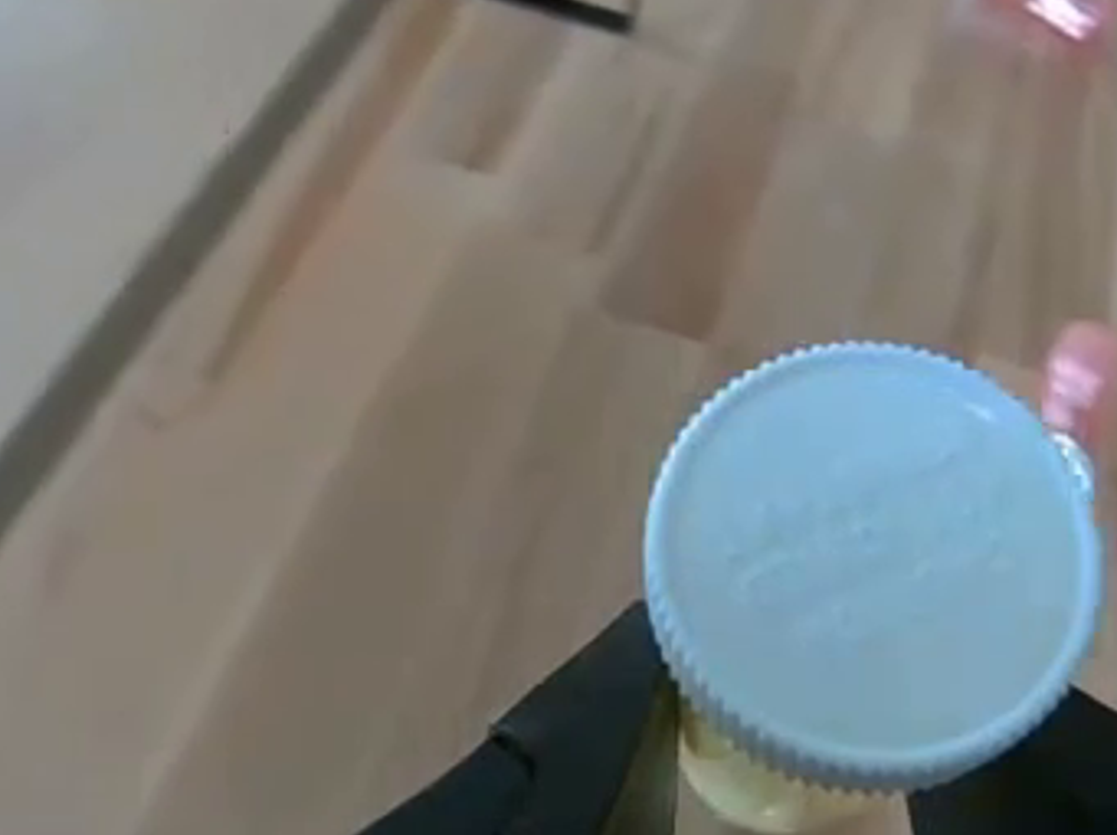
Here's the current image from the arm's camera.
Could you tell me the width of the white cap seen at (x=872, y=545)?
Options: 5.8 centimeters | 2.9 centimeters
2.9 centimeters
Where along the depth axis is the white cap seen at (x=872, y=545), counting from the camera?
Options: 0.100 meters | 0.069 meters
0.069 meters
